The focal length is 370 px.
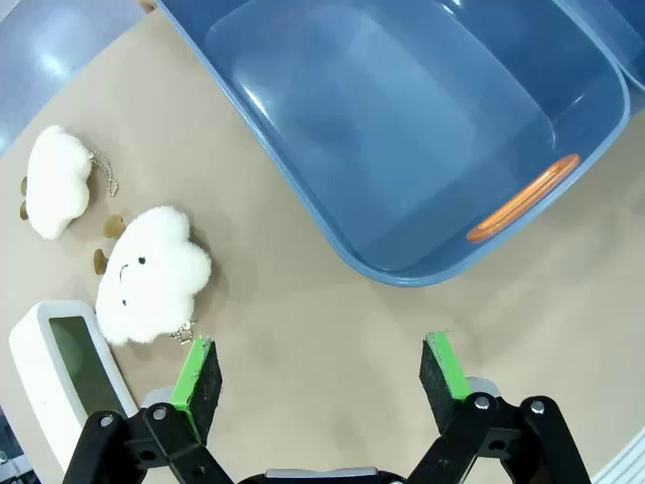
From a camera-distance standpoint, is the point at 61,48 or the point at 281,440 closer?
the point at 281,440

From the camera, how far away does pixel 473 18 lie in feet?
0.776

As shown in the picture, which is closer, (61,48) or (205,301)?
(205,301)

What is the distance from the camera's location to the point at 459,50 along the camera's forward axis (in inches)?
9.86

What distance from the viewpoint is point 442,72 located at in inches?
9.84

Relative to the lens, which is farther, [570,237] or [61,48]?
[61,48]

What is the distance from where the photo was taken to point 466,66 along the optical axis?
0.249 meters

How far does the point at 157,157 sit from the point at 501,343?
297mm

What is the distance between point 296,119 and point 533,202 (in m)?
0.174

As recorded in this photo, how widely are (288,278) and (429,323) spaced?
101mm

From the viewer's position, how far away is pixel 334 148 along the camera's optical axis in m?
0.252

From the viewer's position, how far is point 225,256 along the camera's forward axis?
25.5 cm

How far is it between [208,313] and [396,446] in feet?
0.542

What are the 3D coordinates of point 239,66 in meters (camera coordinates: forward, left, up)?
(0.267, 0.067, 0.147)

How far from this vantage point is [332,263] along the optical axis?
24.6 cm

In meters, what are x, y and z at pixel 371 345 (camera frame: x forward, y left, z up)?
(0.238, -0.033, -0.066)

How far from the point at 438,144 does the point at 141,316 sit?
0.774ft

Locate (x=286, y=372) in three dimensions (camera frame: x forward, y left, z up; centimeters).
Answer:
(24.2, 2.5, -8.6)

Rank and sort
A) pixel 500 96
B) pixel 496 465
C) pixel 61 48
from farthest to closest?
pixel 61 48 → pixel 500 96 → pixel 496 465

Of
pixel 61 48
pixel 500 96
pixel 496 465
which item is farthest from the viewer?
pixel 61 48

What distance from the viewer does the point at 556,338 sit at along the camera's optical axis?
0.733 ft

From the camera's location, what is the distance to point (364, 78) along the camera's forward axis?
0.255m

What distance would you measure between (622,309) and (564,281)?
66mm
